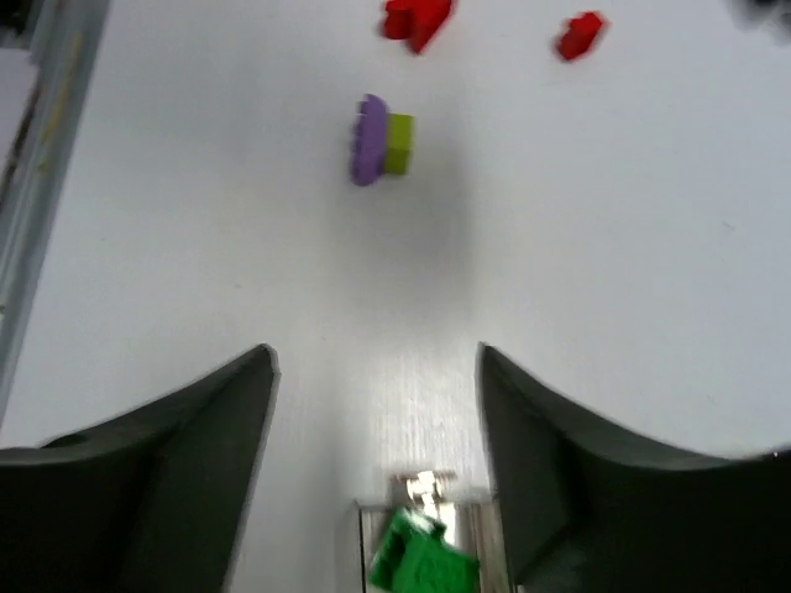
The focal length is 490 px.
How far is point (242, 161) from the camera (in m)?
0.376
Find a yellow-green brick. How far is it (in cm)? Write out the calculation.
Location: (398, 141)
Edges: (397, 175), (402, 113)
Span in the image = sqrt((402 - 397)**2 + (175 - 113)**2) = 62 px
Actual span ~ 4.6 cm
Distance from the camera = focal length * actual span / span in the image = 490 * 4.6 / 62 = 36.4 cm
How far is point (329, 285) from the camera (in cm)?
35.2
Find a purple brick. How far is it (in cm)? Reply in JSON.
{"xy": [368, 138], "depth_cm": 35.6}
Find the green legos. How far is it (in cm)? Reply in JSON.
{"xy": [420, 562], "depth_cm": 25.9}
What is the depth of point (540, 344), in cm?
35.5
